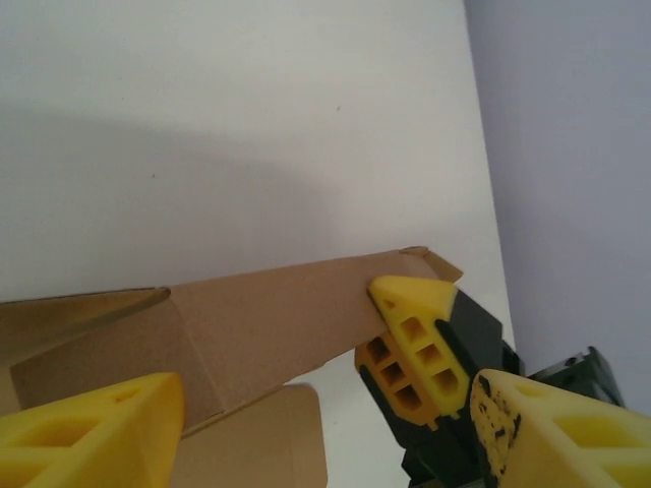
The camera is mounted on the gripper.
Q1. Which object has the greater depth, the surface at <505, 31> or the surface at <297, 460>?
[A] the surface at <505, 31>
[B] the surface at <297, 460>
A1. A

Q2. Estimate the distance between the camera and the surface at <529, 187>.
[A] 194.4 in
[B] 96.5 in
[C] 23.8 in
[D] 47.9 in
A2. C

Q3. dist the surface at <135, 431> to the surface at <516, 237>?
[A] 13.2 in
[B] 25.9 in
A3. B

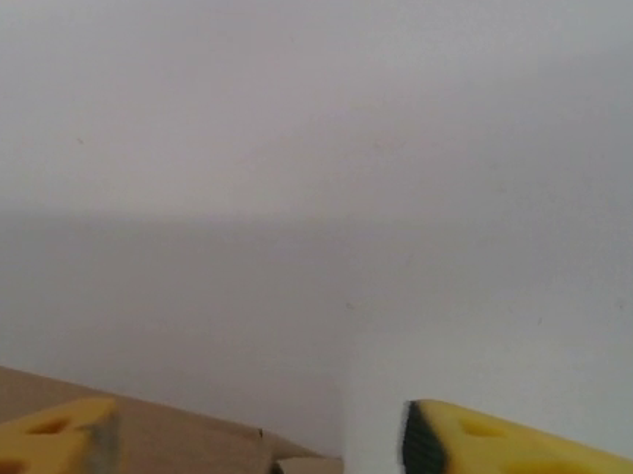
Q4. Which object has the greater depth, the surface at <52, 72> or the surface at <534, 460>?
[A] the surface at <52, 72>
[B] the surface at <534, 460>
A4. A

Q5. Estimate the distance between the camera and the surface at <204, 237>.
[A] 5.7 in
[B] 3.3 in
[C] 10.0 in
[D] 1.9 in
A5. C

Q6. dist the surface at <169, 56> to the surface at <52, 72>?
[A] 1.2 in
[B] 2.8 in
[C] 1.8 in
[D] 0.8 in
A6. B

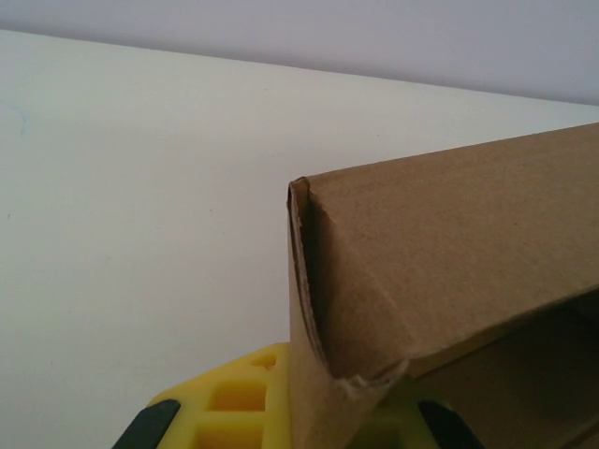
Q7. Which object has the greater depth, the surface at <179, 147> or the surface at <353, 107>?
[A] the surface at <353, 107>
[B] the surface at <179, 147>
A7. A

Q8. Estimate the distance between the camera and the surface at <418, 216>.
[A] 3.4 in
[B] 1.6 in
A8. A

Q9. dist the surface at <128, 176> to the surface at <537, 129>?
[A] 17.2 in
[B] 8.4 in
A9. A

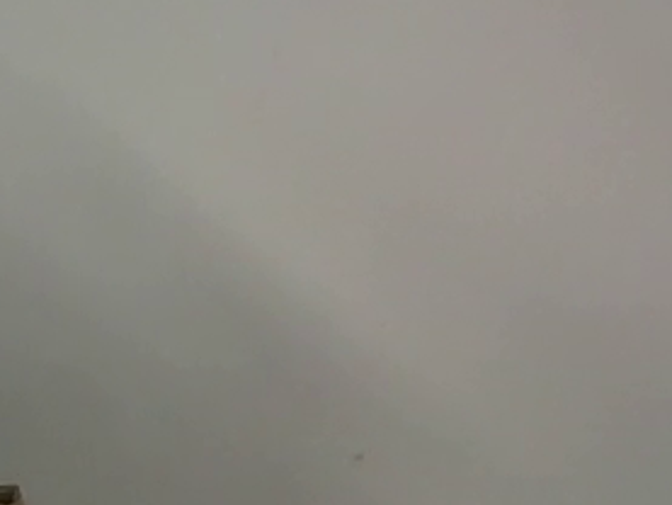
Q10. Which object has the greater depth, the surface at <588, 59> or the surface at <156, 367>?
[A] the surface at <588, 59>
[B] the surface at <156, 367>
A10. A

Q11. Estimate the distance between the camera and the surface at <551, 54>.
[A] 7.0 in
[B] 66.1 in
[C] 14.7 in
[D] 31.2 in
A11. C

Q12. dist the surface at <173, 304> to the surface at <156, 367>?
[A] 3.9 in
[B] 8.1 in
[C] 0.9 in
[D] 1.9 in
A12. C

